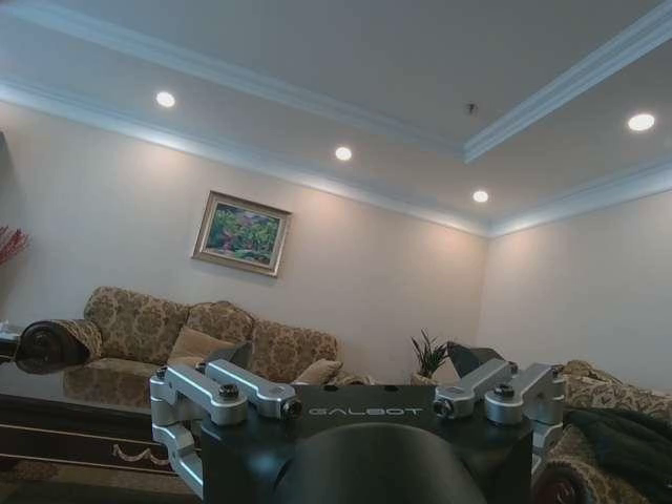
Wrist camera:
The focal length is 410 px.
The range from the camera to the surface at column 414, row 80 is 2.73 metres.
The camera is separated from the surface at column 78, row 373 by 2.00 metres.
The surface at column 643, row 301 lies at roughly 2.73 metres from the camera.
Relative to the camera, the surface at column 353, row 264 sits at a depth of 4.13 metres.
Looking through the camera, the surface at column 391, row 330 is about 4.13 metres away.
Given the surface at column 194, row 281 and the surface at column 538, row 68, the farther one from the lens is the surface at column 194, row 281.
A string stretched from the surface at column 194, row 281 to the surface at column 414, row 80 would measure 2.47 metres.
